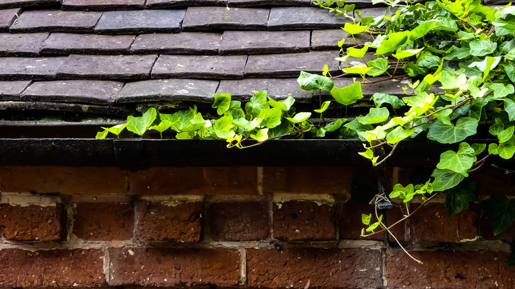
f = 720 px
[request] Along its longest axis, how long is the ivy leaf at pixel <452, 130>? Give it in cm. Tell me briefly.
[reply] Around 7.4 cm long.
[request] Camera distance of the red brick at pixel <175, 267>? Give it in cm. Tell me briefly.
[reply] About 125.7 cm from the camera.
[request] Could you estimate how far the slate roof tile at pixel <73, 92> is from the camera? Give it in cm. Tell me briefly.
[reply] About 117.8 cm from the camera.
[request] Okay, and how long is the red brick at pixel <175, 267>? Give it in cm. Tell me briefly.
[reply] Around 22.2 cm, longest side.
